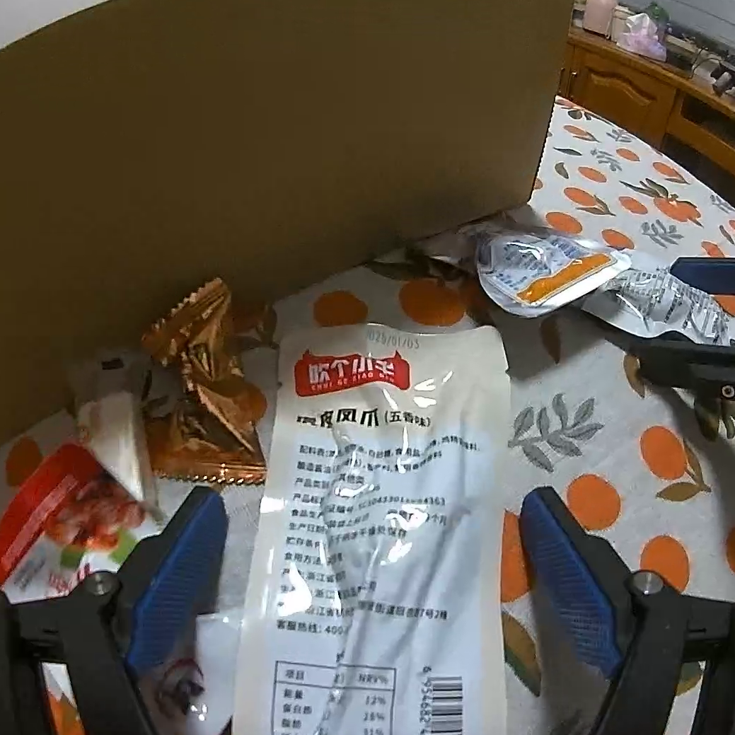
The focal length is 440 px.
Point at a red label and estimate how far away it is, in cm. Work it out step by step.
Position in the image: (317, 373)
Endpoints: (294, 374), (408, 368)
Apparent span = √((408 - 294)² + (374 - 368)²) = 114 px
Physical span ≈ 3.8 cm
Distance = focal length · physical span / apparent span = 440 · 3.8 / 114 = 14.7 cm
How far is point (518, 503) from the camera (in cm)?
12.0
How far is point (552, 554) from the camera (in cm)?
9.3
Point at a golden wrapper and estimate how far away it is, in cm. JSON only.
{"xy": [207, 441], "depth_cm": 12.5}
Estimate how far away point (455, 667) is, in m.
0.09
